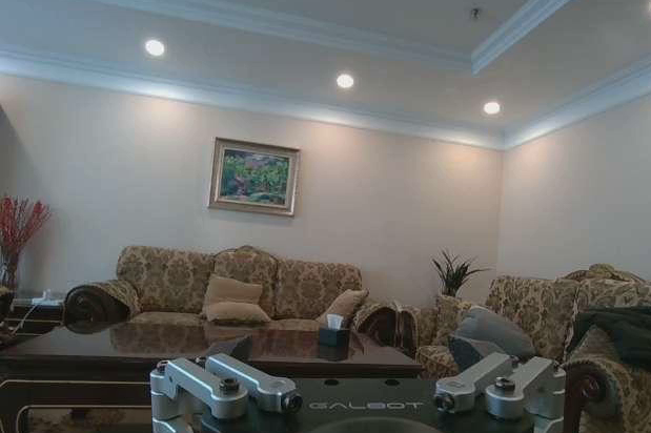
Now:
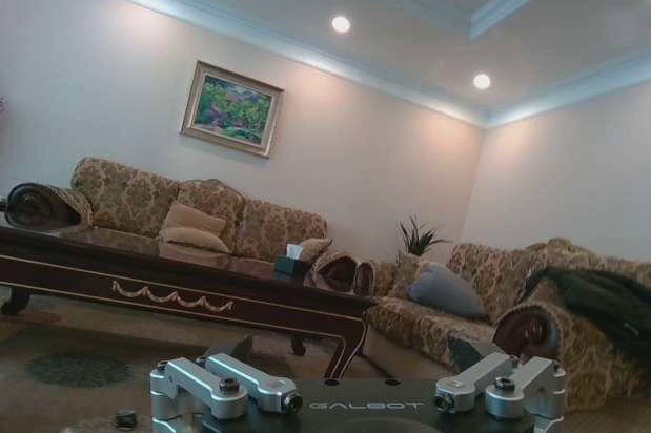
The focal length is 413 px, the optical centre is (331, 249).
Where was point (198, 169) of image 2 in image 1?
[229, 239]
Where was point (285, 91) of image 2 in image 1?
[301, 150]
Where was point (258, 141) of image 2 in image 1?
[282, 202]
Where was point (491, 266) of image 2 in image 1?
[533, 300]
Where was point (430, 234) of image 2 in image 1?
[465, 266]
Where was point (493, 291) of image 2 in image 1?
[540, 327]
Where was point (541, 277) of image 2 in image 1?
[589, 325]
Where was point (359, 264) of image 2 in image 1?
[398, 312]
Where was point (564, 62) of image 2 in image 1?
[572, 79]
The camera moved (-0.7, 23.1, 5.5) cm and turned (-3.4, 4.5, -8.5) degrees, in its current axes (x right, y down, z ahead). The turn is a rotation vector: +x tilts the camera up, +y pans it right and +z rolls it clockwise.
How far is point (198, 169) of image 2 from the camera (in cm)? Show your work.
Same point in image 1: (229, 239)
Lens distortion: small
Corrected for the turn = (229, 239) rotated by (3.4, -4.5, 8.5) degrees = (198, 196)
Disparity in y = 196 - 169 = 27 px
Pixels from centre = 196 - 249 = -53 px
Depth = (focal length × move down - pixels from centre × move ahead) / disparity = (413 × 23.1 - (-53) × 5.5) / 27 = (9540.3 - (-291.5)) / 27 = 9831.8 / 27 = 364.1 cm
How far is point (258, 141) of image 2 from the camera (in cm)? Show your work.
Same point in image 1: (282, 202)
Lens distortion: small
Corrected for the turn = (282, 202) rotated by (3.4, -4.5, 8.5) degrees = (258, 167)
Disparity in y = 167 - 141 = 26 px
Pixels from centre = 167 - 249 = -82 px
Depth = (focal length × move down - pixels from centre × move ahead) / disparity = (413 × 23.1 - (-82) × 5.5) / 26 = (9540.3 - (-451)) / 26 = 9991.3 / 26 = 384.3 cm
